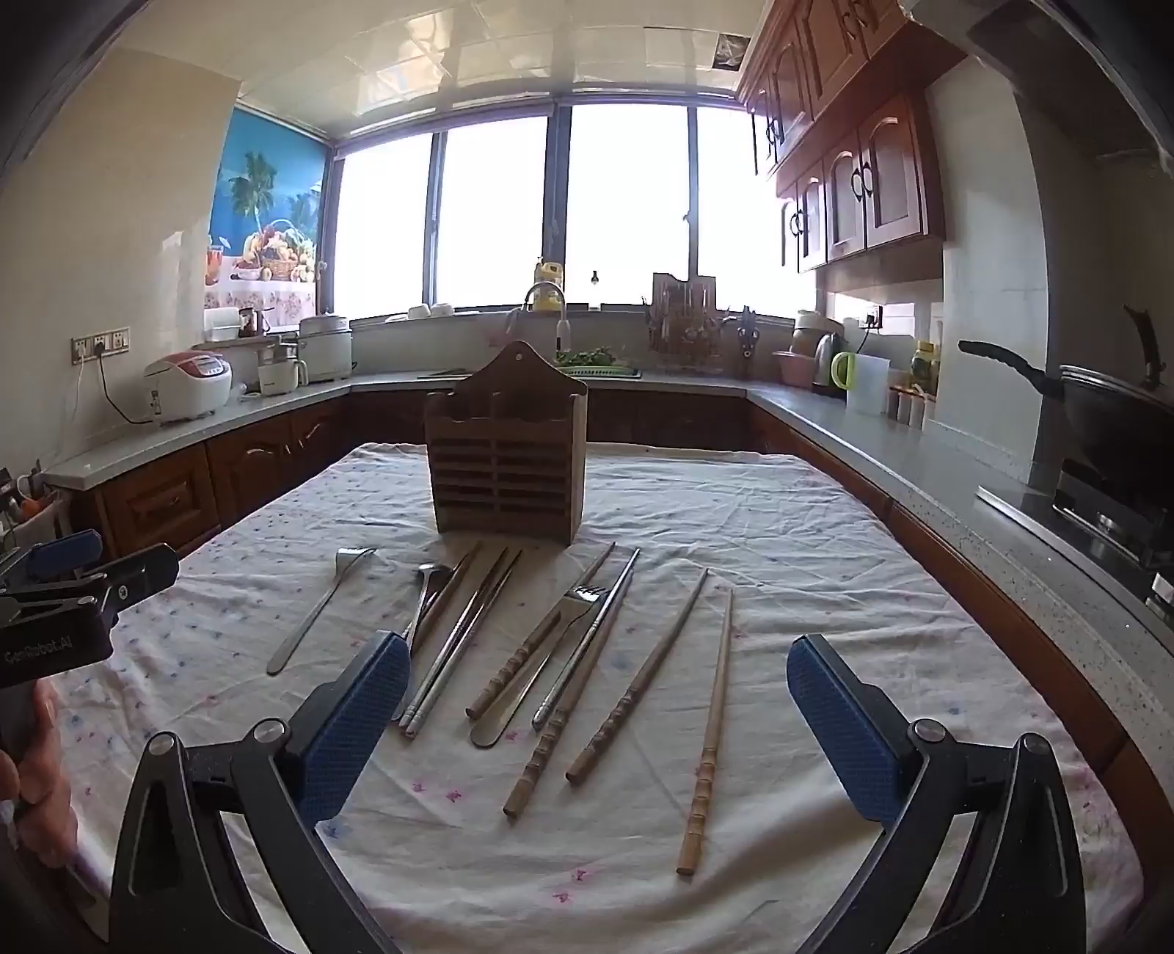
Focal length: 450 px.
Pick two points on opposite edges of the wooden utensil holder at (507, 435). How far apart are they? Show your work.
Actual span ≈ 19.0 cm
Opposite edges: (499, 532), (509, 344)
Apparent span = √((509 - 499)² + (532 - 344)²) = 188 px
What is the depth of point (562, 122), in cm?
166.9
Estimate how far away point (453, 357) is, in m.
1.954
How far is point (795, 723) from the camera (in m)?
0.210
